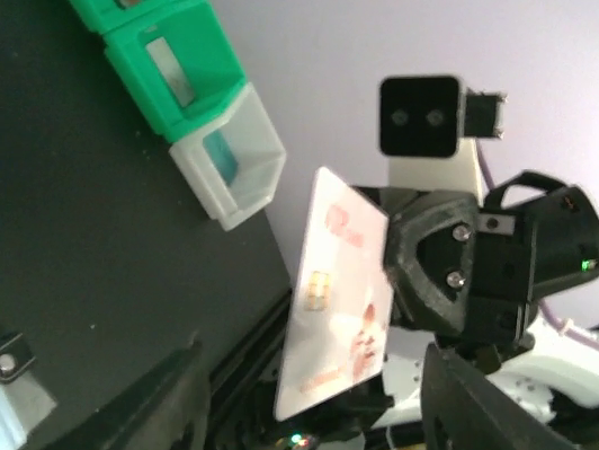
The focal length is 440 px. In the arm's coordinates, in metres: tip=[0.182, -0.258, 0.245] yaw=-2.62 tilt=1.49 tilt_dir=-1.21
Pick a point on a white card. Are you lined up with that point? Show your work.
White card: at (337, 333)
Spot straight below the gripper: (308, 372)
Offset right in the picture ≈ 0.007 m
Offset up in the picture ≈ 0.014 m
Picture right, in the arm's axes = (cos(yaw), sin(yaw)) = (cos(-2.62), sin(-2.62)) = (-0.867, -0.498)
Picture up, in the arm's axes = (-sin(yaw), cos(yaw)) = (0.498, -0.867)
Move = offset right × picture right + offset up × picture up = 0.007 × (-0.867, -0.498) + 0.014 × (0.498, -0.867) = (0.001, -0.016) m
Goal = tip + move = (0.182, -0.258) + (0.001, -0.016) = (0.183, -0.274) m
Length of the move = √(0.001² + (-0.016)²) = 0.016 m
Lined up (within 0.02 m)? 0.016 < 0.02, so yes
